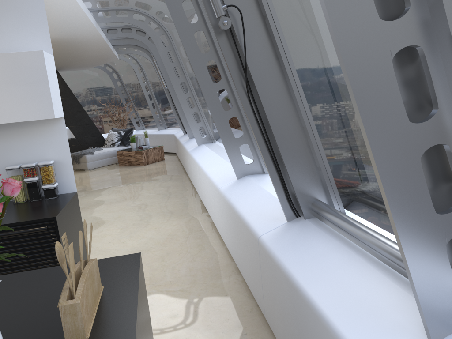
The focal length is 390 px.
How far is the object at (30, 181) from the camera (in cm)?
330.3
